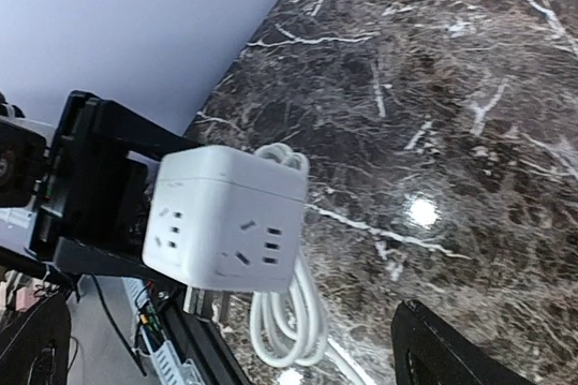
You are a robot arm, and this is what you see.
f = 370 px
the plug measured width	7 cm
